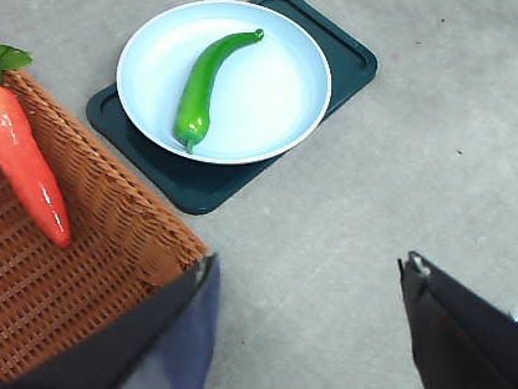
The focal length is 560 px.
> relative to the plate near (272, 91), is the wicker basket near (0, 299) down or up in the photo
down
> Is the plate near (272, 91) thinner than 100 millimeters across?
no
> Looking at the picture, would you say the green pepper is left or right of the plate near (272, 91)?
left
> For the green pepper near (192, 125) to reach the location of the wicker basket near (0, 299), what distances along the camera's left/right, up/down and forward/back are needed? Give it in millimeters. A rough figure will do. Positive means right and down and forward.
[-121, 132, -87]
